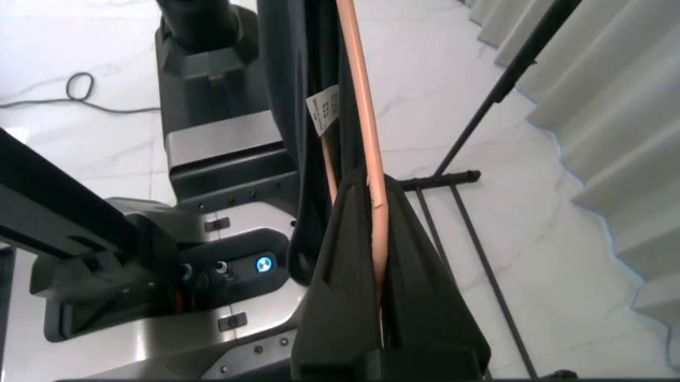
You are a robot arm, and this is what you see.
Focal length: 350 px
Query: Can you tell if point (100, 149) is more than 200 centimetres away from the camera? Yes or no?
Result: no
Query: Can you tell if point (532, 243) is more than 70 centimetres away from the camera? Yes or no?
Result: yes
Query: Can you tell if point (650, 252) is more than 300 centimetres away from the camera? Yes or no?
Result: no
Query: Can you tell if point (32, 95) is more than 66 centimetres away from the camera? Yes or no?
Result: yes
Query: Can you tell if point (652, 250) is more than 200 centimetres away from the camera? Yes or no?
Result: no
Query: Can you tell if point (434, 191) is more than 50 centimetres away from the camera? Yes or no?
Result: yes
